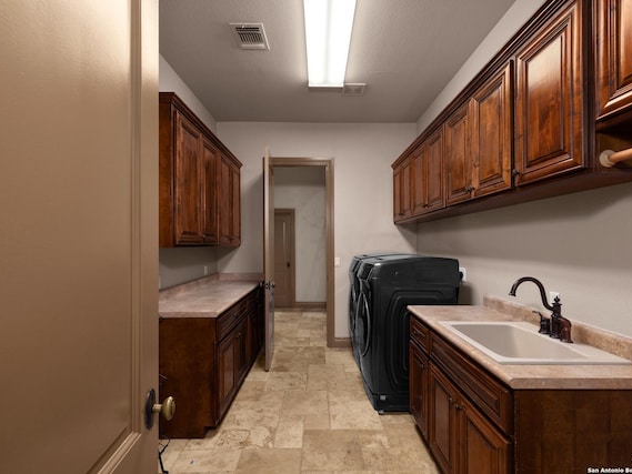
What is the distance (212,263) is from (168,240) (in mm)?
1731

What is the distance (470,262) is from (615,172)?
166 cm

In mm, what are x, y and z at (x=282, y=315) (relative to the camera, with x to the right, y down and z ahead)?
(-613, 1472, 6059)

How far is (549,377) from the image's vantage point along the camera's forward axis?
113 centimetres

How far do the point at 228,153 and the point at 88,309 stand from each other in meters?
3.17

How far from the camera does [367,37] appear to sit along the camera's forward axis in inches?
96.8

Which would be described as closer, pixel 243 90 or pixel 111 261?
pixel 111 261

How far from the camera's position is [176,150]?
2350 mm

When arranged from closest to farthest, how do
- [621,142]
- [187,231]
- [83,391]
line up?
1. [83,391]
2. [621,142]
3. [187,231]

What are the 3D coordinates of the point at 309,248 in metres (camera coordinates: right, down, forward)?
(-0.13, 0.23, 6.70)

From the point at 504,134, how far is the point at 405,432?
209 cm

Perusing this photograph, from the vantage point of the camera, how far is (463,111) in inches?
82.0

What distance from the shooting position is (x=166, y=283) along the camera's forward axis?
2754 mm

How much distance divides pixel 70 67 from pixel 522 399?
5.08 feet

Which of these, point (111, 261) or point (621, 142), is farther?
point (621, 142)

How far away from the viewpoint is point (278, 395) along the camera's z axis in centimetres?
291

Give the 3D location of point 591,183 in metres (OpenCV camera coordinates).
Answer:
(1.19, -0.23, 1.35)

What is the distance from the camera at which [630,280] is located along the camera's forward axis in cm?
132

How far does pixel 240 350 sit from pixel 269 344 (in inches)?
18.7

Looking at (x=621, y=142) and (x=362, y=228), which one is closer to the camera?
(x=621, y=142)

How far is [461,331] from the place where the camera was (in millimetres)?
1856

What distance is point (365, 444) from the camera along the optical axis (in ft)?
7.20

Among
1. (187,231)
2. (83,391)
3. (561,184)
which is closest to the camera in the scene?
(83,391)
